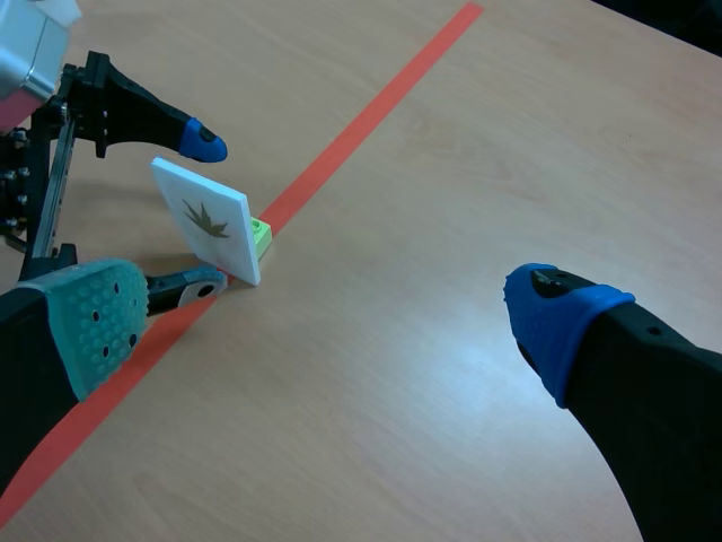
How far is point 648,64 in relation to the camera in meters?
0.455

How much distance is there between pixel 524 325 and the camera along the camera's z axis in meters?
0.101

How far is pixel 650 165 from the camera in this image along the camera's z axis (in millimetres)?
391

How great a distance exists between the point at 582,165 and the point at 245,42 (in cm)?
33.6

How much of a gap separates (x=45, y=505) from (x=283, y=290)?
181mm

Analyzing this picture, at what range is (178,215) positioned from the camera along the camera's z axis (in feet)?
0.868

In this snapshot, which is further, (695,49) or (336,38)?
(695,49)

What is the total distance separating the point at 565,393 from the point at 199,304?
261mm

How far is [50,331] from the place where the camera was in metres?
0.082

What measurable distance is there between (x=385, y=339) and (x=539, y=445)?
0.388ft

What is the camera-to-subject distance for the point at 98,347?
0.095 m

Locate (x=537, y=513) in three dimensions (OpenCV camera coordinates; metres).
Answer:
(0.100, 0.145, 0.258)

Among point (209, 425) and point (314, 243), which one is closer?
point (209, 425)

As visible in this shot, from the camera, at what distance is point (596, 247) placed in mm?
347

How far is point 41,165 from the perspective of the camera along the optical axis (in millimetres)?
207

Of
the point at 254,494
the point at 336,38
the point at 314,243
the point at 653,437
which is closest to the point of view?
the point at 653,437

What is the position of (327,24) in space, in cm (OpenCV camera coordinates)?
(-4.1, -24.9, 44.6)

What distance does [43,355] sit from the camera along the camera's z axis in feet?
0.267

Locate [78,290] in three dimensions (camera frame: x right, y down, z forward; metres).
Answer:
(-0.059, 0.004, 0.088)

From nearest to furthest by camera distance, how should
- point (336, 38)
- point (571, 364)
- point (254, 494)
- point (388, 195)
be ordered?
point (571, 364) < point (254, 494) < point (388, 195) < point (336, 38)

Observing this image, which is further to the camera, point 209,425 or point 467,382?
point 467,382

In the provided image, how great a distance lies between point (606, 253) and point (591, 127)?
0.137 m

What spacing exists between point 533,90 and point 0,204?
422 mm
